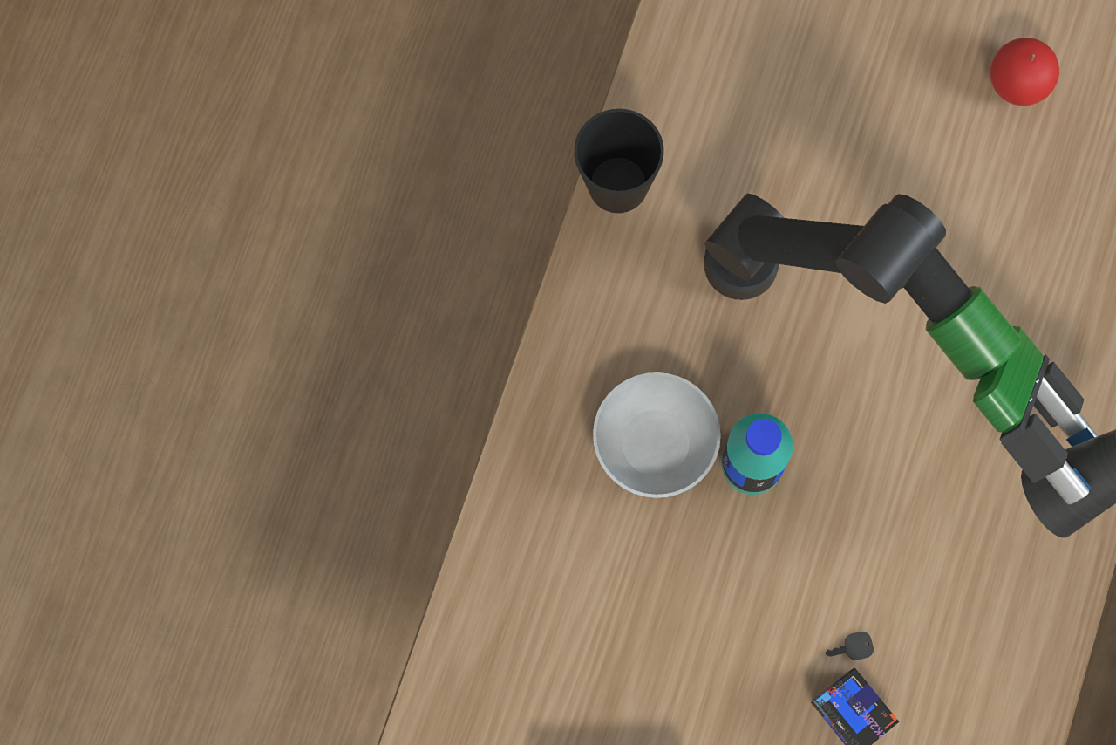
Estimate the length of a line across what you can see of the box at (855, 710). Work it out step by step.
Real size ~ 4.8 cm
Opposite edges: (833, 729), (876, 694)
Size in pixels = sqrt((876 - 833)**2 + (729 - 694)**2) = 55 px
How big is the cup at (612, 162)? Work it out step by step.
Real size ~ 9.0 cm
Opposite edges: (593, 200), (638, 113)
Size in pixels = sqrt((638 - 593)**2 + (200 - 113)**2) = 98 px
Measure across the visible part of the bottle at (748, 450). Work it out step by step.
Real size ~ 5.5 cm
Opposite edges: (728, 440), (784, 468)
Size in pixels = sqrt((784 - 728)**2 + (468 - 440)**2) = 63 px
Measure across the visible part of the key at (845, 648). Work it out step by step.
Real size ~ 4.3 cm
Opposite edges: (825, 654), (871, 642)
Size in pixels = sqrt((871 - 825)**2 + (654 - 642)**2) = 48 px
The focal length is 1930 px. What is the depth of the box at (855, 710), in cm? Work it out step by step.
Depth = focal length * real size / size in pixels = 1930 * 4.8 / 55 = 168.4 cm
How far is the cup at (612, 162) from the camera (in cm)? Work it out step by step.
Depth = focal length * real size / size in pixels = 1930 * 9.0 / 98 = 177.2 cm
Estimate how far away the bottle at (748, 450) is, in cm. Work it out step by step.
Depth = focal length * real size / size in pixels = 1930 * 5.5 / 63 = 168.5 cm
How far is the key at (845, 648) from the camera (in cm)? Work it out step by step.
Depth = focal length * real size / size in pixels = 1930 * 4.3 / 48 = 172.9 cm
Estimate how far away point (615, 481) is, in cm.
175.0
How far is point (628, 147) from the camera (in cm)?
183.8
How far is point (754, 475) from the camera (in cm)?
169.4
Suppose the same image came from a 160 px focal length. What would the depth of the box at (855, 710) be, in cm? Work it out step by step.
Depth = focal length * real size / size in pixels = 160 * 4.8 / 55 = 14.0 cm
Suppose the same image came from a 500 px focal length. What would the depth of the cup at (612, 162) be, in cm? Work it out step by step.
Depth = focal length * real size / size in pixels = 500 * 9.0 / 98 = 45.9 cm
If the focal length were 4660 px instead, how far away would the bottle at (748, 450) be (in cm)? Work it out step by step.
Depth = focal length * real size / size in pixels = 4660 * 5.5 / 63 = 406.8 cm
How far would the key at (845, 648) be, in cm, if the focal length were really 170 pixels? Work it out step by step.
Depth = focal length * real size / size in pixels = 170 * 4.3 / 48 = 15.2 cm
